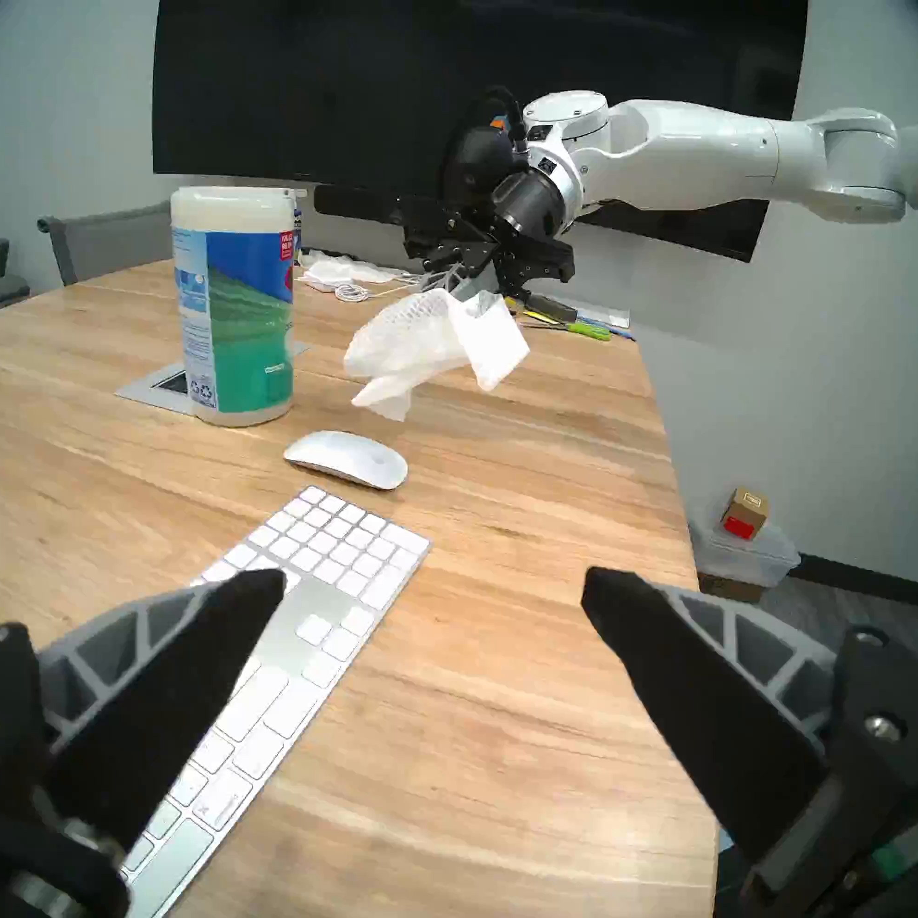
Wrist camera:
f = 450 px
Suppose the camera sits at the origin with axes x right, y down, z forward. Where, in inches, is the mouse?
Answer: [-3.1, 0.1, 15.5]
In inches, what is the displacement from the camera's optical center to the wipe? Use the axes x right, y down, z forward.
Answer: [-0.1, -2.7, 11.4]
